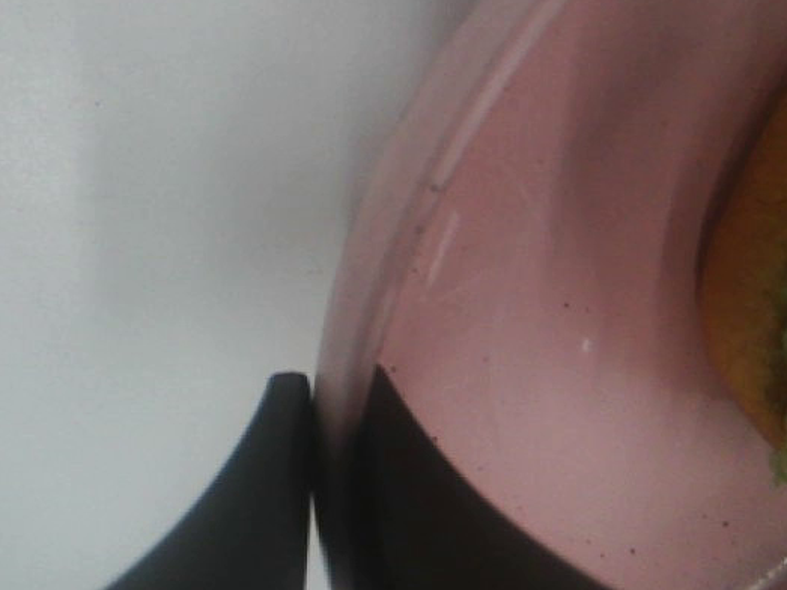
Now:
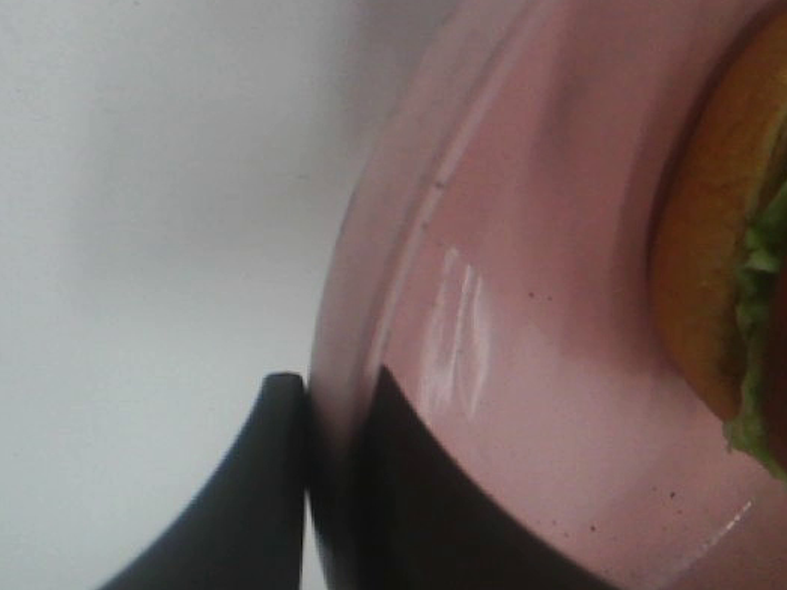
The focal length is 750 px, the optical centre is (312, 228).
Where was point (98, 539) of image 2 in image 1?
out of view
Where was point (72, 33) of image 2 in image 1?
[35, 145]
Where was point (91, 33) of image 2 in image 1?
[55, 142]
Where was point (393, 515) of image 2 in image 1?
on the gripper
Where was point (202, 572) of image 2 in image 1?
on the gripper
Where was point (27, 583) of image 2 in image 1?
out of view
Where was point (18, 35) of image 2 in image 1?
out of view
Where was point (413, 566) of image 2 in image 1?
on the gripper
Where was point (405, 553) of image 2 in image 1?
on the gripper
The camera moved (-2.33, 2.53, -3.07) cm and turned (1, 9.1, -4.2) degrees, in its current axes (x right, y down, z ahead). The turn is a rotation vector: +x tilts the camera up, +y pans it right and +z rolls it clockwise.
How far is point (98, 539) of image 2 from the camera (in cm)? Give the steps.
In image 1: out of view, so can't triangulate
Depth ~ 21.9 cm
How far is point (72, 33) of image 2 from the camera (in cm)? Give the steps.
In image 1: (35, 145)
Lens distortion: small
With the camera's turn undone = (35, 145) rotated by (-1, -9.1, 4.2) degrees = (-102, 126)
Disparity in x = -102 - 72 = -174 px
Pixels from centre = -102 - 312 = -414 px
Depth = (focal length * move right - pixels from centre * move ahead) / disparity = (750 * (-2.33) - (-414) * (-3.07)) / (-174) = (-1747.5 - 1270.98) / (-174) = -3018.48 / (-174) = 17.3 cm
